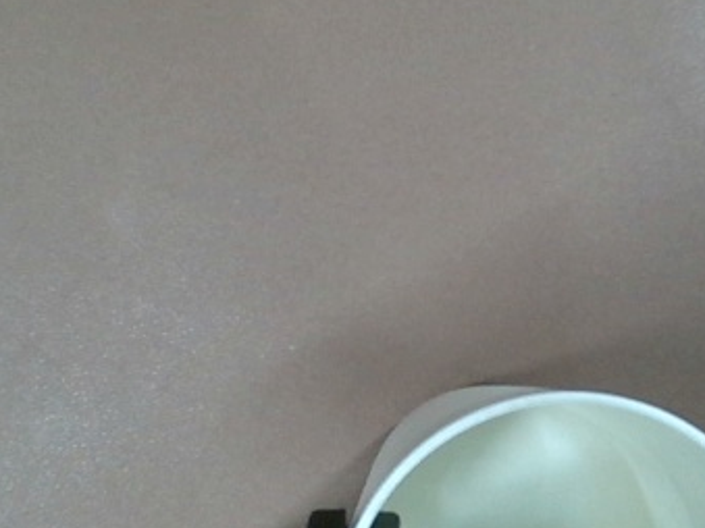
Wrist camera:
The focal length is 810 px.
Taking depth into account, what's the distance between the spot at x=539, y=215 and the spot at x=254, y=82?

8.5 cm

What's the camera's distance to the spot at x=254, y=82?

22.1 cm

What is the direct line distance between the spot at x=599, y=3 and the spot at x=75, y=310?

16.4 cm

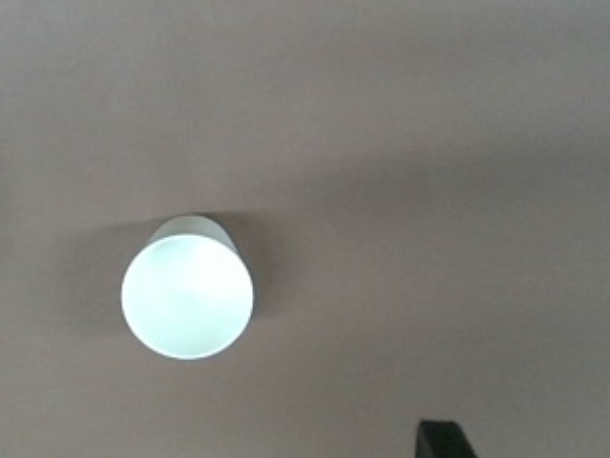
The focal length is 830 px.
Taking depth into account, what's the distance between the spot at x=272, y=266 and the spot at x=232, y=86?

12.7 cm

What's the camera's distance to the spot at x=232, y=86?

53.8 cm

What is the direct line distance between the spot at x=33, y=63 and the spot at x=324, y=180?

20.8 cm

